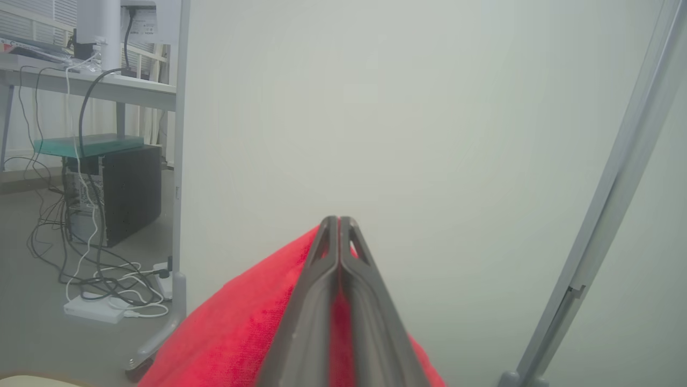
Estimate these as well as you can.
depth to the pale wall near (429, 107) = 21.2 inches
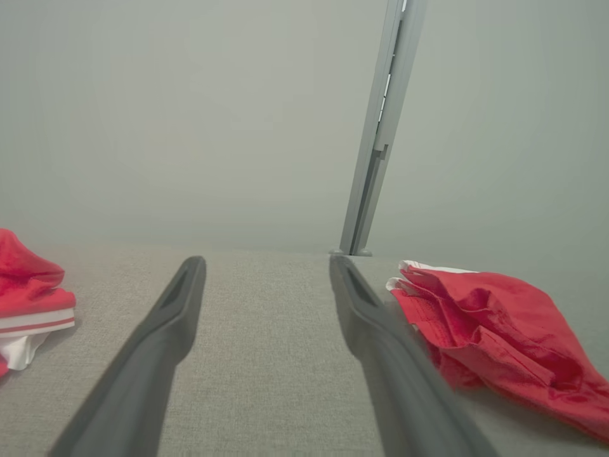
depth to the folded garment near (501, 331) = 9.7 inches
